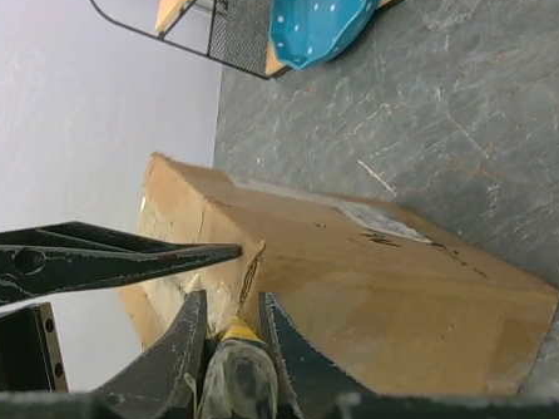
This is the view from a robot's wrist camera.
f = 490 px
1. How far from the point at (517, 242) is the point at (124, 133) in centimetres? Leave out the unit.
62.9
2. How far is the point at (207, 238) from me, looking through this camera in centimetres? Leave out the unit.
22.6
3. Range to the point at (416, 53) in centimetres? Leave out the unit.
44.4
4. The point at (330, 37) to the point at (207, 238), how far in centimetres? Leave out the unit.
35.8
5. Which lies at a shorter distance from the camera: the point at (370, 82) or the point at (332, 392)?
point at (332, 392)
